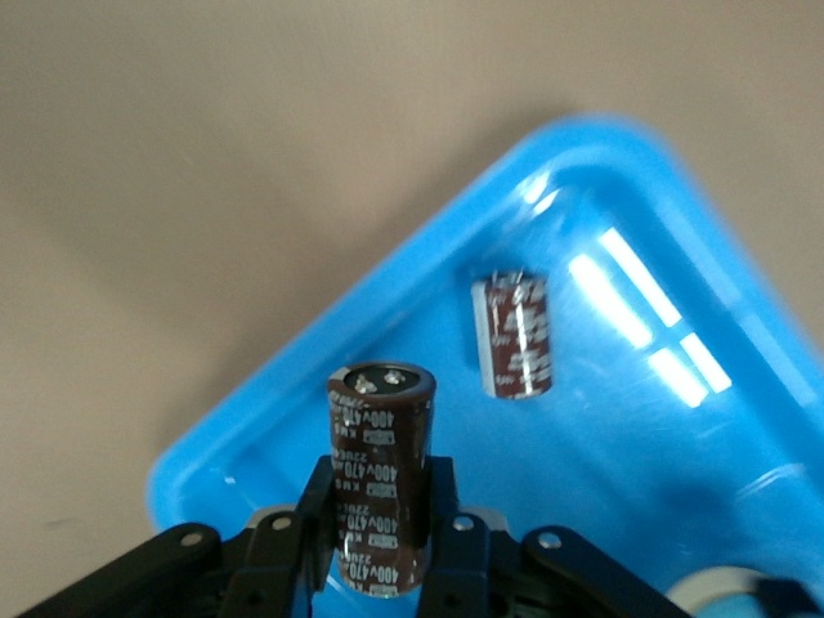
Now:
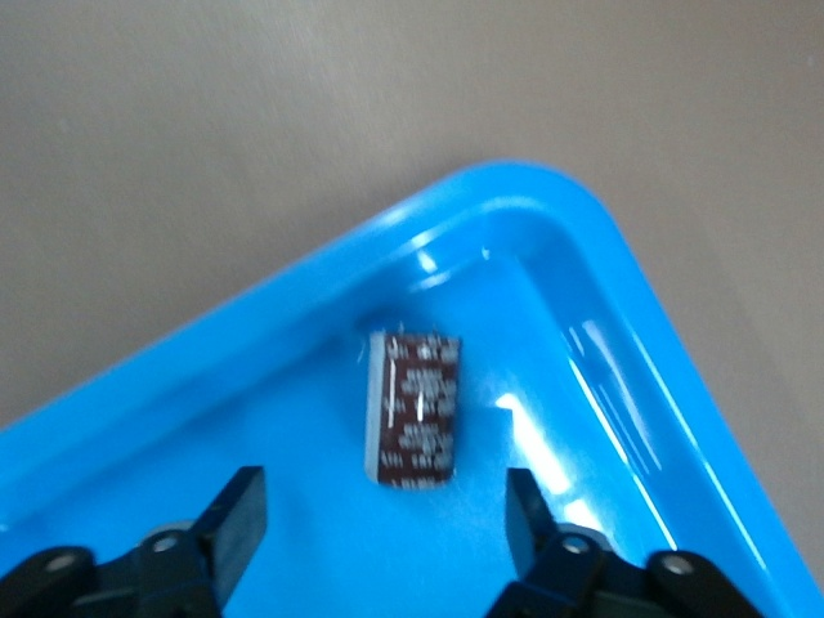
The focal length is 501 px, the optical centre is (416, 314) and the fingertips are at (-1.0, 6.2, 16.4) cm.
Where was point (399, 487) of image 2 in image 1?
[513, 398]
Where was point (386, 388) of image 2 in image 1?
[492, 329]
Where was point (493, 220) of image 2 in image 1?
[564, 171]
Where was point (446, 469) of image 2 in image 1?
[547, 379]
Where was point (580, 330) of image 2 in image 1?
[646, 239]
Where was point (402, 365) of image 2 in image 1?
[501, 309]
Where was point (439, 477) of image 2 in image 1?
[543, 387]
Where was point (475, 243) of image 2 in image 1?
[549, 189]
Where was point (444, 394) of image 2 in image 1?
[539, 325]
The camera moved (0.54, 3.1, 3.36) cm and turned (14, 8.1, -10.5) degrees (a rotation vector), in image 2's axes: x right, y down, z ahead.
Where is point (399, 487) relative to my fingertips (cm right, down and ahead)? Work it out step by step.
Same point in image 1: (513, 398)
Lens distortion: small
Corrected for the turn = (513, 398) rotated by (-14, -8.1, 10.5) degrees = (416, 540)
Shift in y = 540 - 487 = 53 px
Pixels from centre = 540 - 314 = 226 px
Depth = (focal length × move down - pixels from centre × move ahead) / shift = (501 × 3.1 - 226 × 3.36) / 53 = (1553.1 - 759.36) / 53 = 793.74 / 53 = 15.0 cm
Right of the camera = (x - centre x) × depth / focal length = (399 - 416) × 15.0 / 501 = -0.5 cm
Down from the camera = (y - centre y) × depth / focal length = (487 - 314) × 15.0 / 501 = 5.2 cm
Offset = (right, down, depth) - fingertips = (-0.5, 5.2, 15.0) - (-1.0, 6.2, 16.4) = (0.5, -1.0, -1.4) cm
Between the fingers? maybe
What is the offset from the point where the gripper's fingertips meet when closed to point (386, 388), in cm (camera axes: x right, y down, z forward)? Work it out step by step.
Same point in image 1: (492, 329)
Lens distortion: small
Corrected for the turn = (492, 329) rotated by (-14, -8.1, 10.5) degrees = (407, 461)
Shift in y = 461 - 388 = 73 px
Pixels from centre = 461 - 314 = 147 px
Depth = (focal length × move down - pixels from centre × move ahead) / shift = (501 × 3.1 - 147 × 3.36) / 73 = (1553.1 - 493.92) / 73 = 1059.18 / 73 = 14.5 cm
Right of the camera = (x - centre x) × depth / focal length = (386 - 416) × 14.5 / 501 = -0.9 cm
Down from the camera = (y - centre y) × depth / focal length = (388 - 314) × 14.5 / 501 = 2.1 cm
Offset = (right, down, depth) - fingertips = (-0.9, 2.1, 14.5) - (-1.0, 6.2, 16.4) = (0.1, -4.1, -1.9) cm
Between the fingers? no
